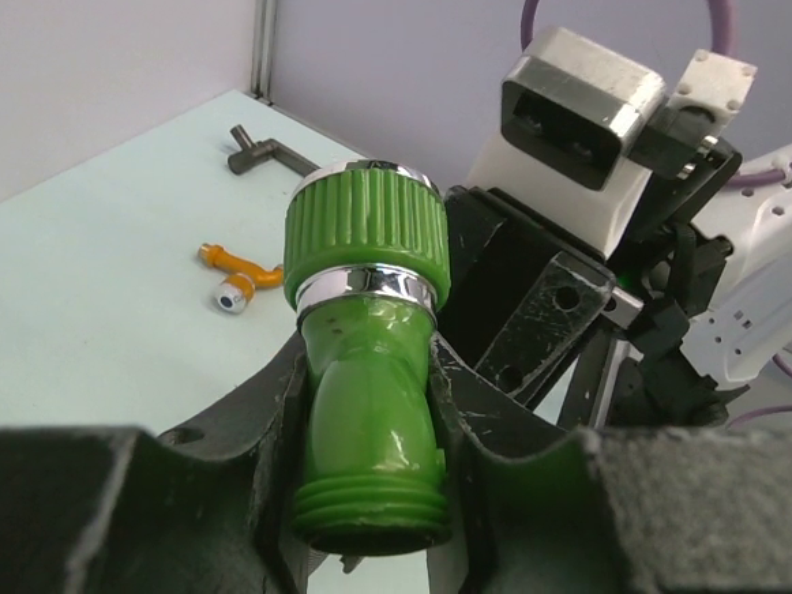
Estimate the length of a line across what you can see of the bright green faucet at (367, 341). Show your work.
Actual size ≈ 7.6 cm
Opposite edges: (367, 161), (367, 555)
Size in pixels = 555 − 161 = 394 px
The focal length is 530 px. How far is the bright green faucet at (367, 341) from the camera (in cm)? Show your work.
Depth = focal length × actual size / size in pixels = 530 × 7.6 / 394 = 10.2 cm
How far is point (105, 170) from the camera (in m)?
0.721
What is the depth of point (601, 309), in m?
0.170
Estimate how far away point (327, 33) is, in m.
0.872
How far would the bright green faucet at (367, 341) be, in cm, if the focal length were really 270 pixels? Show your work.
Depth = focal length × actual size / size in pixels = 270 × 7.6 / 394 = 5.2 cm
